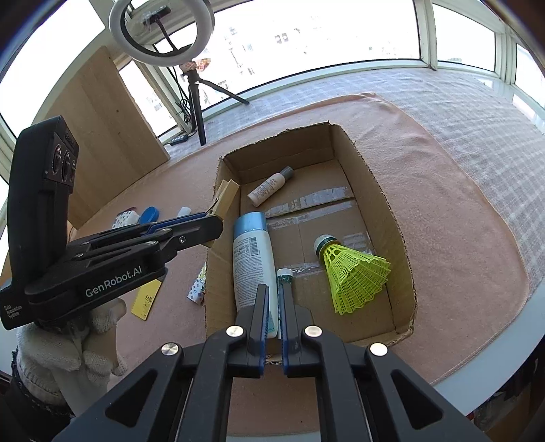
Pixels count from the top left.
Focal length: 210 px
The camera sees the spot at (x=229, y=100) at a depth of 529 mm.
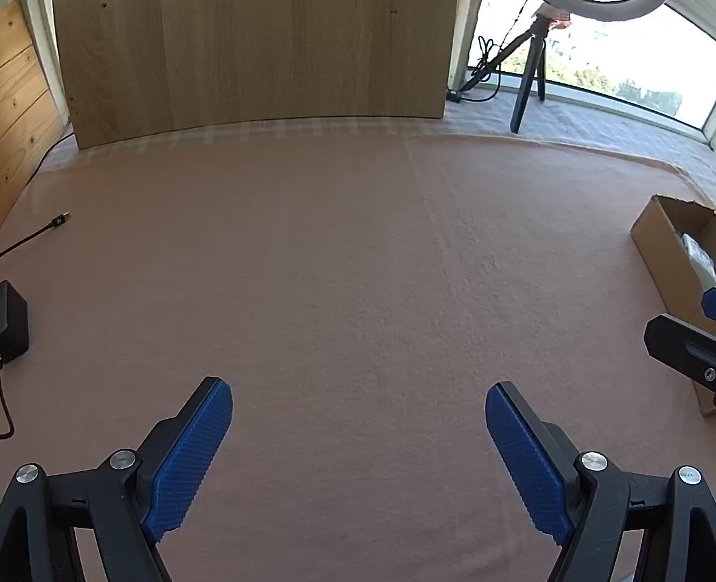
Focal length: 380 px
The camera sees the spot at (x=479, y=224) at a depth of 365 mm.
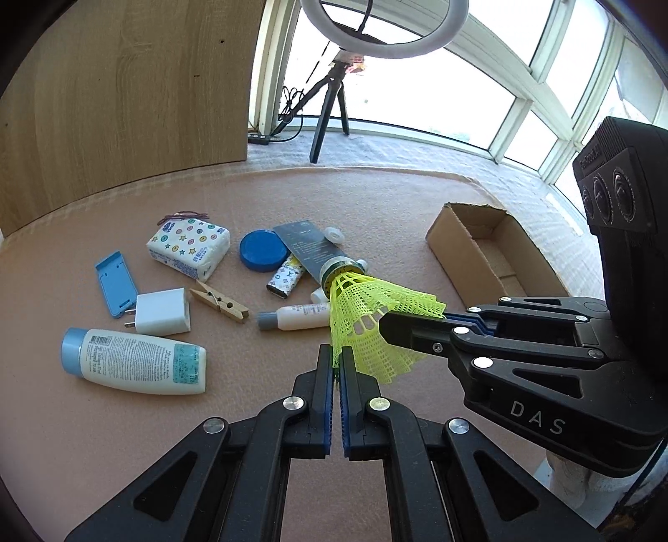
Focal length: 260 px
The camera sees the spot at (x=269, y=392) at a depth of 182 mm.
